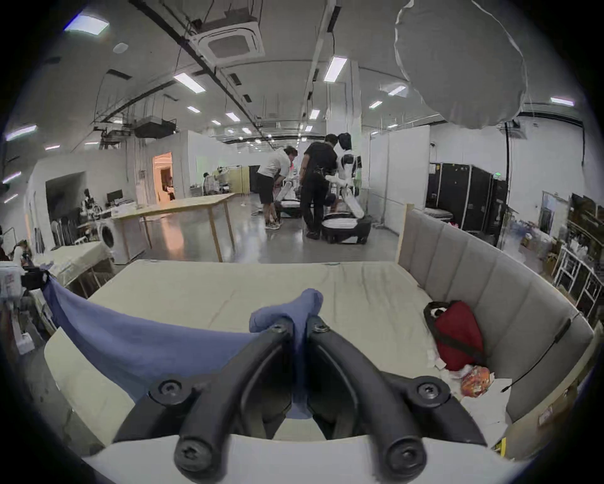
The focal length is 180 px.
- lens-to-spot at (212, 243) distance: 2.65m
- estimated depth of the spot at (390, 120): 6.12m
- farther item, the spot at (446, 295) vs the spot at (371, 168): the spot at (371, 168)
- the spot at (191, 246) depth: 2.50m
- the spot at (207, 168) camera range: 6.54m
- camera-to-spot at (316, 198) distance: 2.47m
